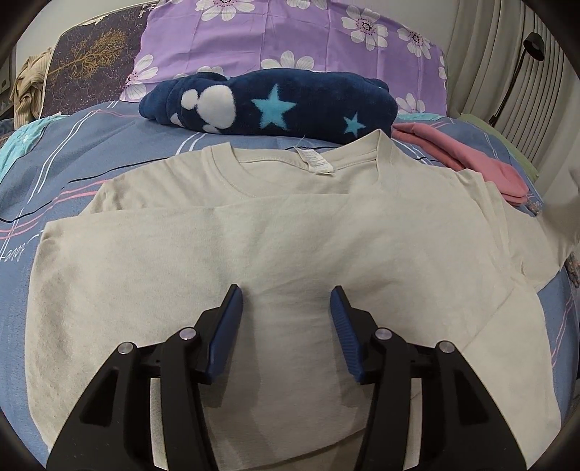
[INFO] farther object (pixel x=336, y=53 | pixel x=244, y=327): Pixel x=336, y=53
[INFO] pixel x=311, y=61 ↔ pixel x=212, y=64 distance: 36.0 cm
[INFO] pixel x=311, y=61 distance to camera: 63.8 cm
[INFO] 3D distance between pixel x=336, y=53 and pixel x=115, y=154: 85.5 cm
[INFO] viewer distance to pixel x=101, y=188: 13.4 cm
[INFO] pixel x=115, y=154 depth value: 20.5 cm
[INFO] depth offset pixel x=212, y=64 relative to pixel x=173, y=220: 42.1 cm
